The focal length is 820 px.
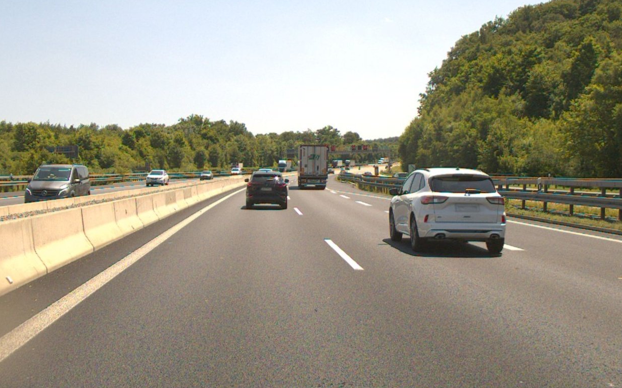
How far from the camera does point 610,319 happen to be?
9039mm

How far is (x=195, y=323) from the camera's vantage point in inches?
328

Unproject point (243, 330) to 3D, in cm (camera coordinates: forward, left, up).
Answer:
(800, 67, -127)

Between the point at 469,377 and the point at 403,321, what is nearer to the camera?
the point at 469,377

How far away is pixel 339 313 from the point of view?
903cm

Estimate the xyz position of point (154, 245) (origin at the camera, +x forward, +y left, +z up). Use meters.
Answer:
(16.99, 3.28, -1.03)

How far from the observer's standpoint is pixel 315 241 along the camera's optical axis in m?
18.5

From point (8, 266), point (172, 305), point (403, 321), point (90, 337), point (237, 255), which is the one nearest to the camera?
point (90, 337)

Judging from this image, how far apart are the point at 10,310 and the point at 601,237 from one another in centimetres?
1607

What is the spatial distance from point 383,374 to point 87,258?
8.95 m

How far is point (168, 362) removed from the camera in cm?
662

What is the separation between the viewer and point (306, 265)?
1389 centimetres

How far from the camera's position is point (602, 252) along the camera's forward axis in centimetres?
1707

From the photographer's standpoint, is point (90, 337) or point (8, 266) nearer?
point (90, 337)

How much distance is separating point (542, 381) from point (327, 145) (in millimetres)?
68885

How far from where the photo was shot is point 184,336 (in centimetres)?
768

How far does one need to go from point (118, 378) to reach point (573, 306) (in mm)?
5965

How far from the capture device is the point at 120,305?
30.6 ft

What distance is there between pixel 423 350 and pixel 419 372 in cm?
95

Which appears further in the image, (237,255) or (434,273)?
(237,255)

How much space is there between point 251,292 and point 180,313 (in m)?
1.77

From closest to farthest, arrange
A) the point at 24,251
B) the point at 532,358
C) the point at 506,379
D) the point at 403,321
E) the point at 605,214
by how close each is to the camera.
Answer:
1. the point at 506,379
2. the point at 532,358
3. the point at 403,321
4. the point at 24,251
5. the point at 605,214

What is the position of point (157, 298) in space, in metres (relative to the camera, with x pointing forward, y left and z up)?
(9.88, 1.87, -1.22)
